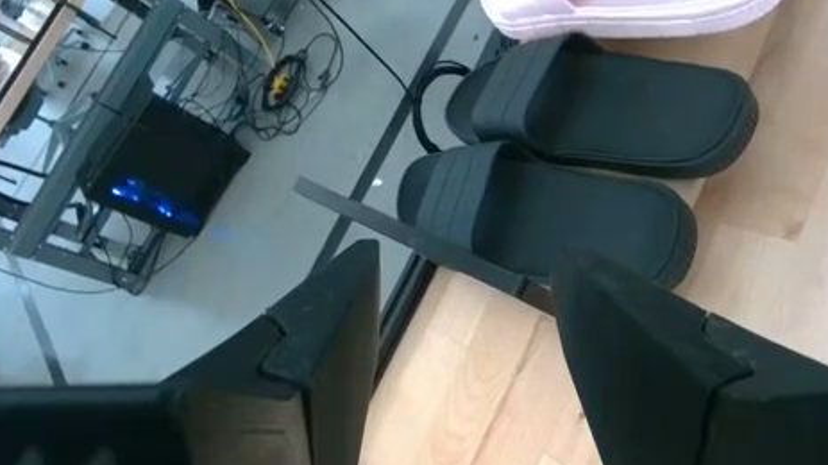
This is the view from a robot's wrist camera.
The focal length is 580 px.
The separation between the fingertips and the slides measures 309 millimetres.
